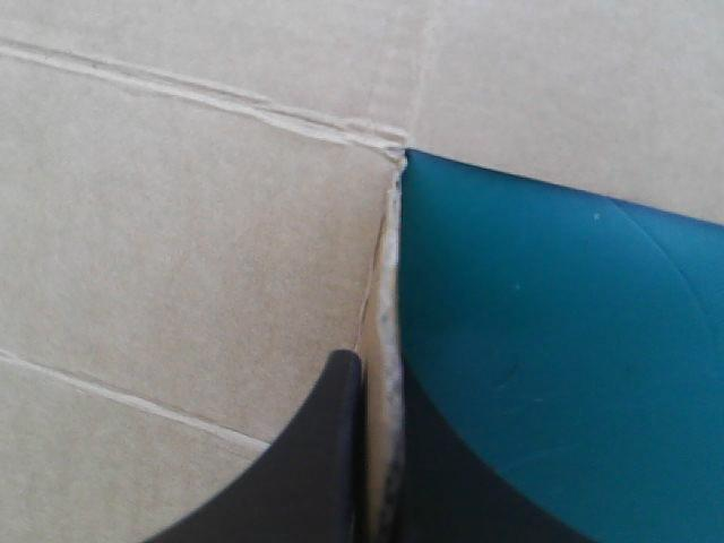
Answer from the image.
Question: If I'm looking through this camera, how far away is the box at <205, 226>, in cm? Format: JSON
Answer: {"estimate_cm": 15.0}

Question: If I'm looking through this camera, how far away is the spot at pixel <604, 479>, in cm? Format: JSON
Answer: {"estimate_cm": 14.5}

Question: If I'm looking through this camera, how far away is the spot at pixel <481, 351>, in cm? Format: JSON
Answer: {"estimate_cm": 14.2}

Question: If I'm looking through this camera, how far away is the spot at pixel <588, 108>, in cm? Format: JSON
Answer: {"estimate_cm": 11.9}

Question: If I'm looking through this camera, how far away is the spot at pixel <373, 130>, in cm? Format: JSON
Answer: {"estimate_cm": 13.1}

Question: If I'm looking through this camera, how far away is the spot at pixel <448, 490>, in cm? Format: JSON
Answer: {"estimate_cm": 7.1}

